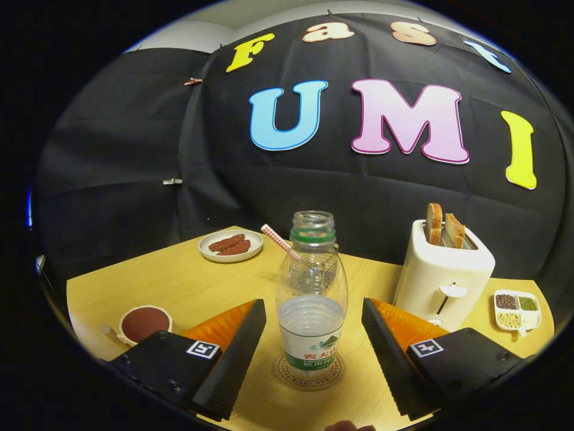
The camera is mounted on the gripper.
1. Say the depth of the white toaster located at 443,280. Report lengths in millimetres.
153 mm
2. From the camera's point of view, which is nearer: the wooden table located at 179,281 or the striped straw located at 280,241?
The striped straw
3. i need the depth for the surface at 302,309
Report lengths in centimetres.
11.7 cm
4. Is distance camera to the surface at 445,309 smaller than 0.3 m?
Yes
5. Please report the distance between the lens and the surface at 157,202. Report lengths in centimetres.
86.3 cm
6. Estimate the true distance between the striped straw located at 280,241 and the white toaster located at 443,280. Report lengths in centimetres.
24.4 cm
